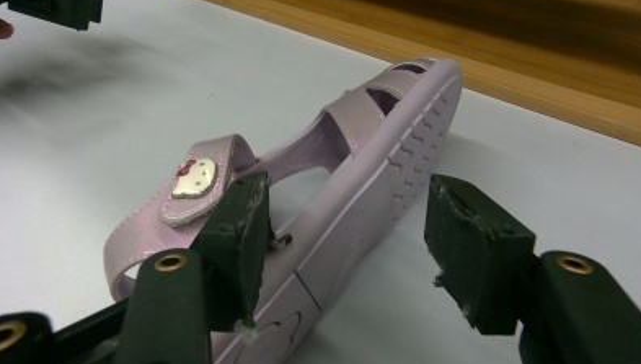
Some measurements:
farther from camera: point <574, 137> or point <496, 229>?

point <574, 137>

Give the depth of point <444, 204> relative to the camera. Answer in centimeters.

8.6 cm

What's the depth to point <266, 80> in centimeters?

26.1 cm

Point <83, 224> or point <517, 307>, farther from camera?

point <83, 224>

